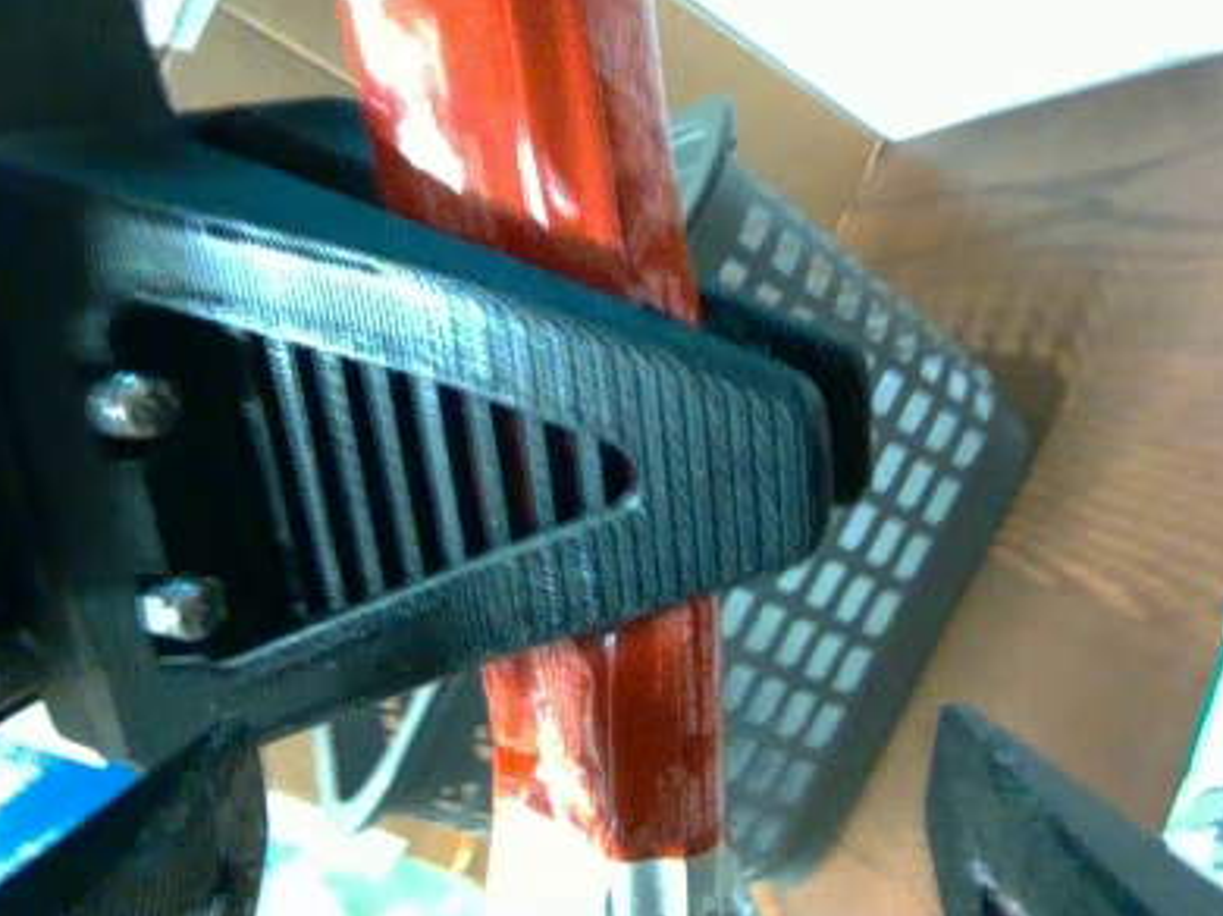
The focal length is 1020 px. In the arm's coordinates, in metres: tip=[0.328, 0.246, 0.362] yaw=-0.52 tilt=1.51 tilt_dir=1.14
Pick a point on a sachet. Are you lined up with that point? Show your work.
Sachet: at (606, 723)
Spot straight below the gripper: (646, 831)
Error right in the picture ≈ 0.005 m, after correcting for the viewing angle (in raw pixels, the point is left of the landing spot)
Error up in the picture ≈ 0.006 m
Picture right, in the arm's axes = (cos(yaw), sin(yaw)) = (cos(-0.52), sin(-0.52)) = (0.868, -0.497)
Picture up, in the arm's axes = (-sin(yaw), cos(yaw)) = (0.497, 0.868)
Move = error right * picture right + error up * picture up = 0.005 * (0.868, -0.497) + 0.006 * (0.497, 0.868) = (0.007, 0.003) m
New position = tip + move = (0.328, 0.246) + (0.007, 0.003) = (0.335, 0.249) m
Distance to move = sqrt(0.007^2 + 0.003^2) = 0.008 m
Lined up (within 0.02 m)? 0.008 < 0.02, so yes
